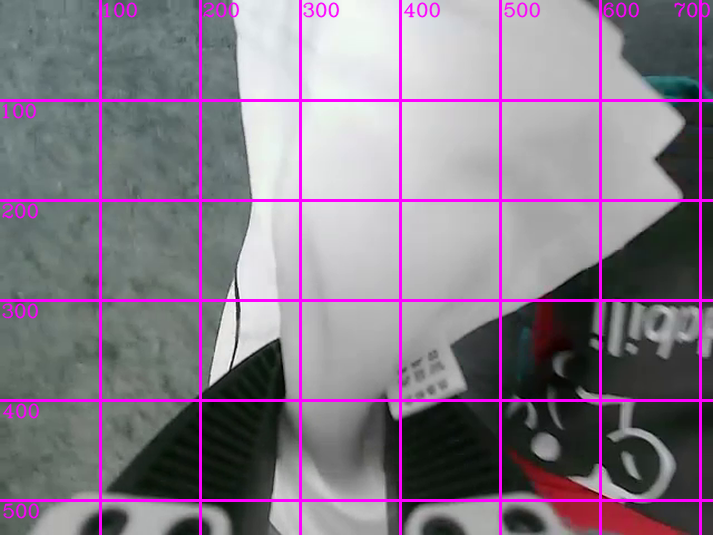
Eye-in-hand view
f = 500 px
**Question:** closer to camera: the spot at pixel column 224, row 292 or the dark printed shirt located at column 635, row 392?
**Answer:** the dark printed shirt located at column 635, row 392

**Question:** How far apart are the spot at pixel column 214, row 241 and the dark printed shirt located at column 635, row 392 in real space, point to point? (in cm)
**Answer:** 19 centimeters

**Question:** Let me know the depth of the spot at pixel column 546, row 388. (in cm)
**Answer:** 21 centimeters

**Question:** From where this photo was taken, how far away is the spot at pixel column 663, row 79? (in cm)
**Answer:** 21 centimeters

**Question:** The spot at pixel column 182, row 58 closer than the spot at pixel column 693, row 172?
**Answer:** no

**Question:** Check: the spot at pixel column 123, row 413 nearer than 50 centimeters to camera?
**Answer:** yes

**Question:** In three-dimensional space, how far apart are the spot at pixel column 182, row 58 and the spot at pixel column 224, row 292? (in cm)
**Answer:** 11 centimeters

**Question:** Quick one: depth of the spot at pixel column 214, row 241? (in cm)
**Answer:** 25 centimeters

